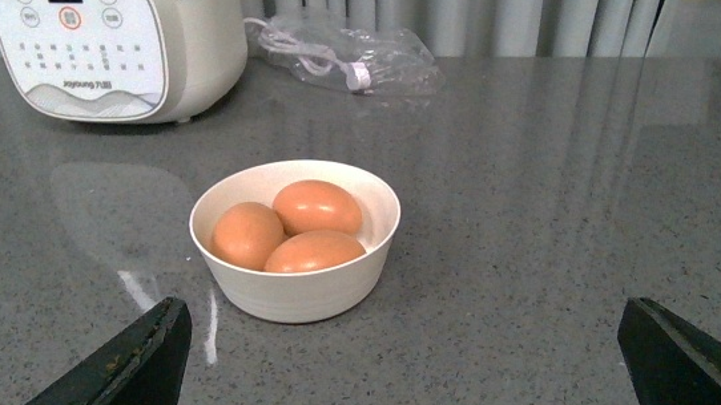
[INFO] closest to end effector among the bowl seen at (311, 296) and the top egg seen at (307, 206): the bowl
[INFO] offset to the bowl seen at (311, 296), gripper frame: left 29 mm, down 106 mm and forward 126 mm
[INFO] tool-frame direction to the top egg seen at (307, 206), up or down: down
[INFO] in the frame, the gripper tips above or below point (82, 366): above
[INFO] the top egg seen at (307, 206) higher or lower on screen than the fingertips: higher
